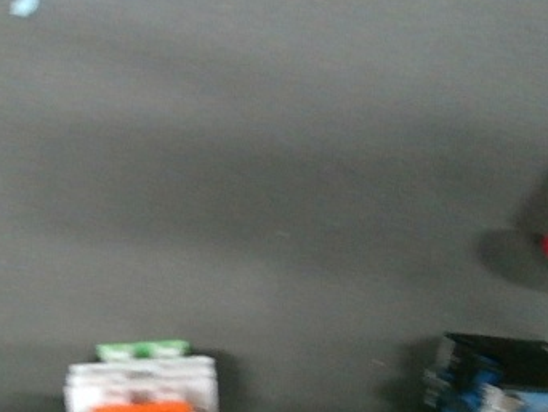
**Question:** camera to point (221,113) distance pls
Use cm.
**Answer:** 15.4 centimeters

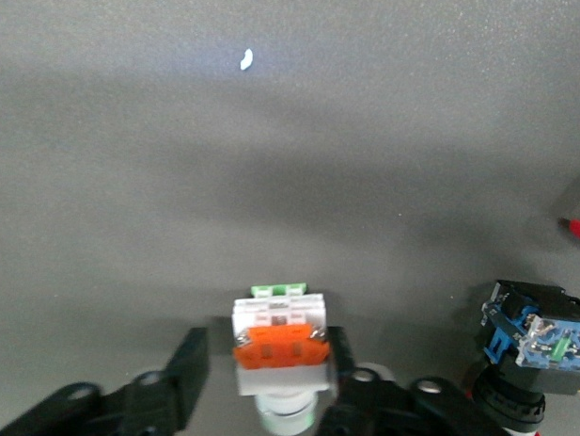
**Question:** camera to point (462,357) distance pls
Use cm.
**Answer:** 18.3 centimeters

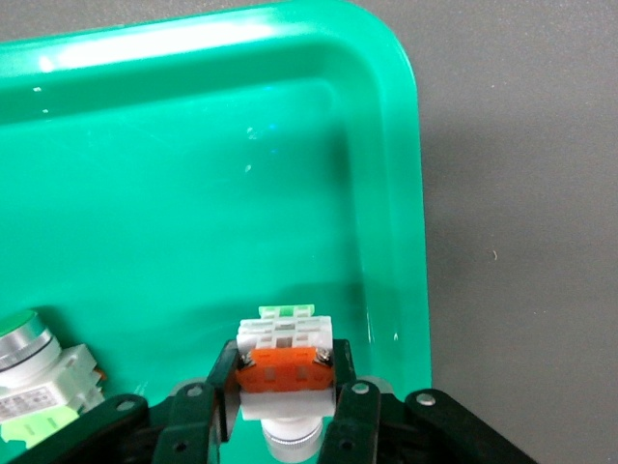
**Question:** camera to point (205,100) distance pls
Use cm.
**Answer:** 16.3 centimeters

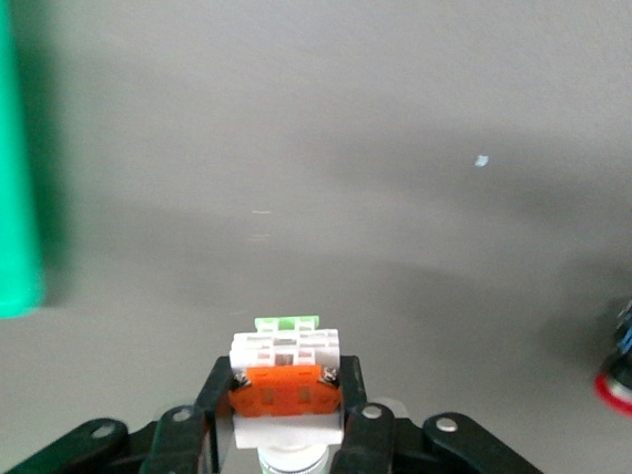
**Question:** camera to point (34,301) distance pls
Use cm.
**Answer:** 31.6 centimeters

